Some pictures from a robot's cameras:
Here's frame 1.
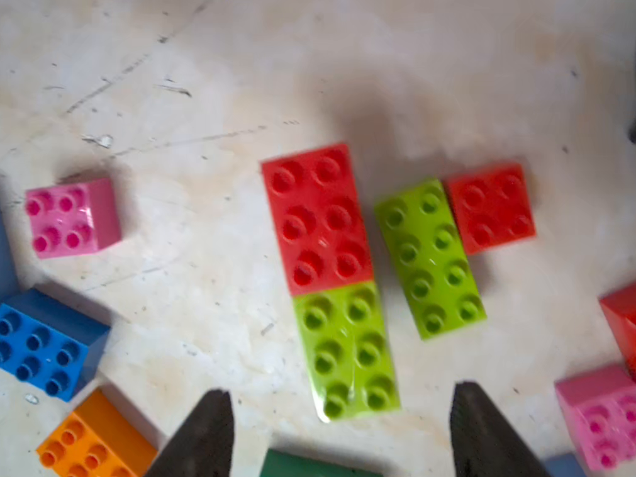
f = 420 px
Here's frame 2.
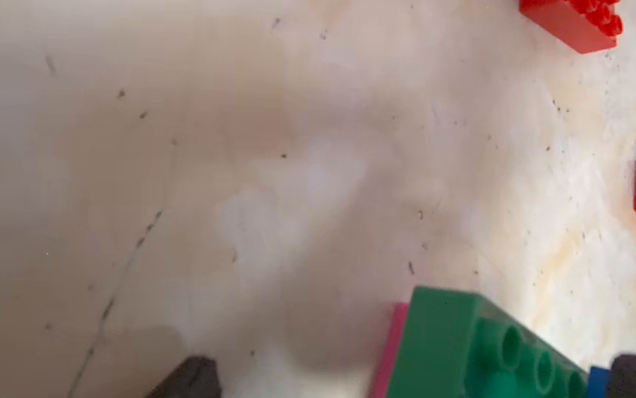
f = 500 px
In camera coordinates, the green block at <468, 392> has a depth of 0.105m.
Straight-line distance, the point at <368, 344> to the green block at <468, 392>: 0.039m.
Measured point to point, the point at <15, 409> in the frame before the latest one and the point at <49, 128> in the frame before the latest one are 0.149m apart.
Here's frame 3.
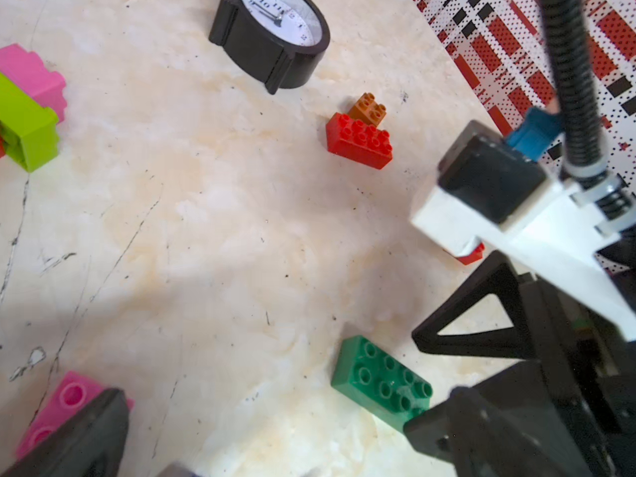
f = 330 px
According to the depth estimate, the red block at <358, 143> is 0.315m from the camera.
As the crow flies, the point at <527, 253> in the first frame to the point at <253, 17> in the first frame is 0.170m.
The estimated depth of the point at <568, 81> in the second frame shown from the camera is 0.225m.
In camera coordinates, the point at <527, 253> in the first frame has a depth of 0.204m.
